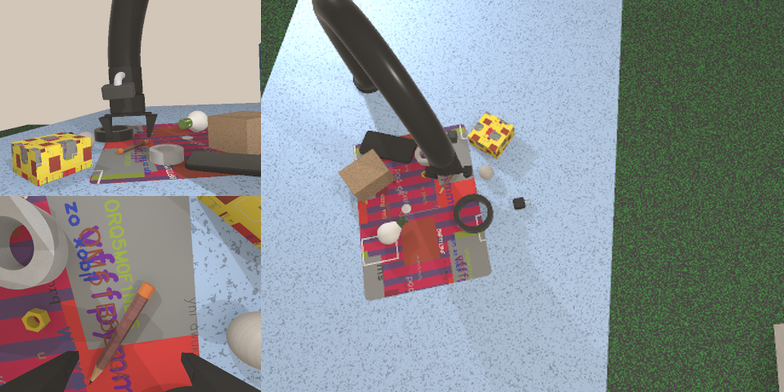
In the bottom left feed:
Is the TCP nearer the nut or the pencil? the pencil
